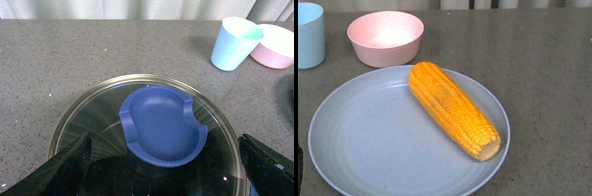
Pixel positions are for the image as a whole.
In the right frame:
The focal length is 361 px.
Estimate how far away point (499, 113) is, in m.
0.425
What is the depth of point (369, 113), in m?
0.463
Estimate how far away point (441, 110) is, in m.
0.416
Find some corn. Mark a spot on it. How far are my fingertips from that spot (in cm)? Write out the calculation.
Where the fingertips would meet: at (448, 149), depth: about 10.0 cm
Corn: at (454, 109), depth: about 40.5 cm
Forward = object depth - fingertip depth = 40.5 - 10.0 = 30.5 cm
Right of the fingertips: about 3.1 cm
Down from the fingertips: about 2.4 cm
Distance = sqrt(forward^2 + right^2 + down^2) = sqrt(30.5^2 + 3.1^2 + 2.4^2) = 30.8 cm
